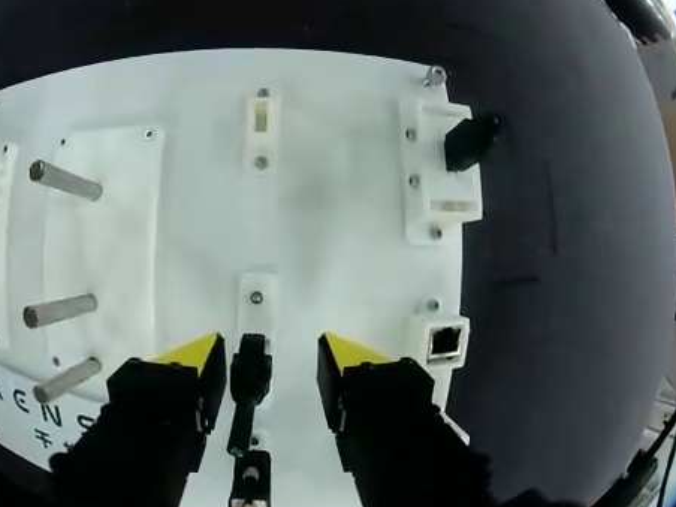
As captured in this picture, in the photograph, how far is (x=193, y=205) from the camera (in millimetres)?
121

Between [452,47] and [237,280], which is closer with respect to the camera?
[237,280]

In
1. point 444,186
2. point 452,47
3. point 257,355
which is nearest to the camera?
point 257,355

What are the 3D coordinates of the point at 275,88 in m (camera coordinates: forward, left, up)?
(0.128, 0.026, 0.075)

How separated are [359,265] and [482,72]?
0.476 ft

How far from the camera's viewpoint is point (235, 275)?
0.411 feet

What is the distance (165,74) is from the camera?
0.12 m

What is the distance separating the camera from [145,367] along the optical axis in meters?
0.08

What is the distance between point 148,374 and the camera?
0.247 feet

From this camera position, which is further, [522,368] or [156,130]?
[522,368]

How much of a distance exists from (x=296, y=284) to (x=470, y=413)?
0.13m

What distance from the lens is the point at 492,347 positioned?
6.33 inches

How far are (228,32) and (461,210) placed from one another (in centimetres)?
14.6

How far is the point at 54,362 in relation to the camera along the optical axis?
102mm

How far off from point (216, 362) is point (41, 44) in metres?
0.23

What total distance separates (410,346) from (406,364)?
0.05m

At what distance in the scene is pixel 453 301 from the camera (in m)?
0.14

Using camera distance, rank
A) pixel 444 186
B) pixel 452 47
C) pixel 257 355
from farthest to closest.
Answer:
pixel 452 47, pixel 444 186, pixel 257 355

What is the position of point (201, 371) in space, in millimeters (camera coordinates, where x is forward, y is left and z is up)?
(80, 37, -35)

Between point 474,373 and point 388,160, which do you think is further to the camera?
point 474,373

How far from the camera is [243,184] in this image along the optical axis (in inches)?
4.94

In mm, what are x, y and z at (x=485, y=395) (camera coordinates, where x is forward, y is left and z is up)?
(161, -90, -85)

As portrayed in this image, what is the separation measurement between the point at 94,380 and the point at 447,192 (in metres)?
0.18
